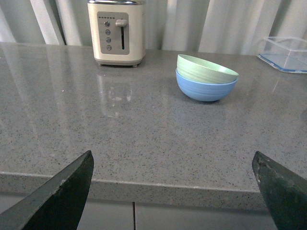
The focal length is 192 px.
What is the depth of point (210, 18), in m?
0.72
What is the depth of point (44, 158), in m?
0.27
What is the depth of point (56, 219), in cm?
6.9
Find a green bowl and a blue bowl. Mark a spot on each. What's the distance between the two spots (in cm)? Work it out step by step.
Green bowl: pixel (205, 70), depth ~ 36.7 cm
Blue bowl: pixel (205, 89), depth ~ 37.5 cm
Offset across the image ~ 3.5 cm
Depth offset = 37.5 - 36.7 = 0.8 cm
Straight-line distance = sqrt(offset across the image**2 + depth offset**2) = sqrt(3.5**2 + 0.8**2) = 3.6 cm
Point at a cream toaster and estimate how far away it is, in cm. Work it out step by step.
Pixel: (116, 32)
Edges: (91, 33), (144, 33)
Size in pixels = 144 - 91 = 53 px
Actual size ~ 15.0 cm
Depth = focal length * actual size / size in pixels = 192 * 15.0 / 53 = 54.3 cm
